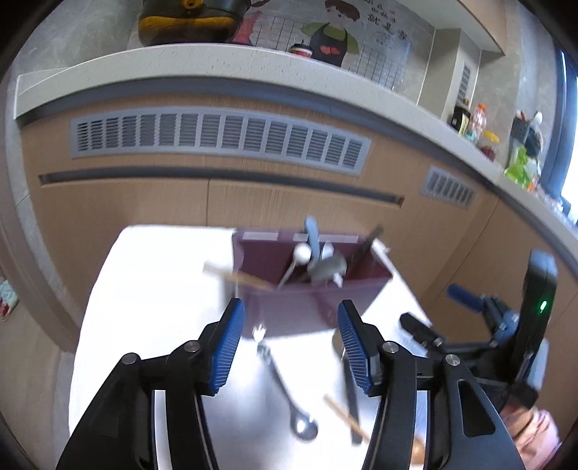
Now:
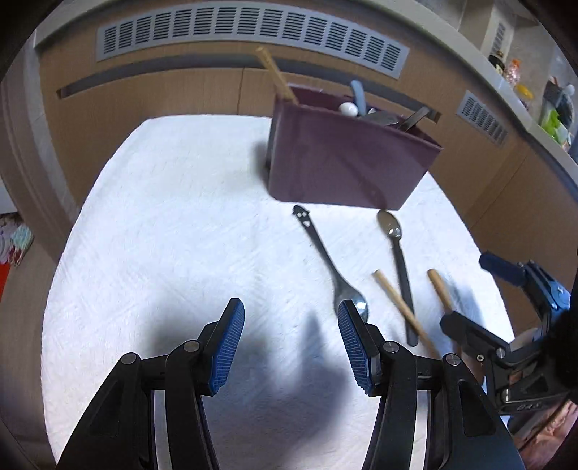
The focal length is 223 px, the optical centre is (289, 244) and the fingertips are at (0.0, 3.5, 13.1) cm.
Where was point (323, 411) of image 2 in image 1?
out of view
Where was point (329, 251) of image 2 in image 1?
[286, 384]
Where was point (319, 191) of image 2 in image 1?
[281, 323]
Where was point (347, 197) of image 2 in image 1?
[305, 324]
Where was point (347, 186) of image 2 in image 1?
[305, 314]
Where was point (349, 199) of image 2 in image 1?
[307, 326]
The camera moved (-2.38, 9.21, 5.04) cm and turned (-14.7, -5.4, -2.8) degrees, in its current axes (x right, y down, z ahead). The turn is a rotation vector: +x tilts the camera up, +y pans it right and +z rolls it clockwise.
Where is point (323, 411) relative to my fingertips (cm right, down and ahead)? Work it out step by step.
Same point in image 1: out of view, so can't triangulate
Estimated depth ≈ 11.7 cm
Right of the camera ≈ 2.2 cm
Down from the camera ≈ 11.2 cm
Offset = (right, down, depth) − fingertips = (2.2, 11.2, 11.7) − (0.0, 3.5, 13.1) = (2.2, 7.7, -1.4) cm
Between the fingers? no
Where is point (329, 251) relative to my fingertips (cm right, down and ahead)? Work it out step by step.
Same point in image 1: (286, 384)
Lens distortion: too large to triangulate
Estimated depth ≈ 20.1 cm
Right of the camera = (x − centre x) × depth ÷ focal length = (329 − 289) × 20.1 ÷ 223 = 3.6 cm
Down from the camera = (y − centre y) × depth ÷ focal length = (251 − 244) × 20.1 ÷ 223 = 0.6 cm
Offset = (right, down, depth) − fingertips = (3.6, 0.6, 20.1) − (0.0, 3.5, 13.1) = (3.6, -2.9, 7.0) cm
Between the fingers? no
